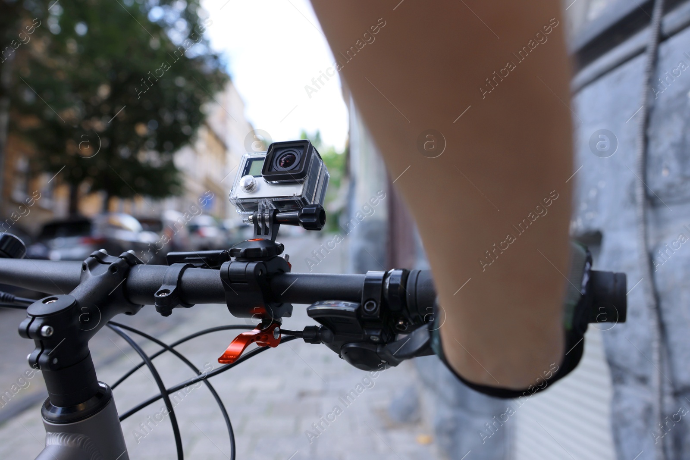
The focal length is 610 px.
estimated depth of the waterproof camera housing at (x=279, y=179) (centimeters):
41.3
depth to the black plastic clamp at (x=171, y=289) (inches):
16.3
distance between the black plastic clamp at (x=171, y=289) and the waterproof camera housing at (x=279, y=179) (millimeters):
105
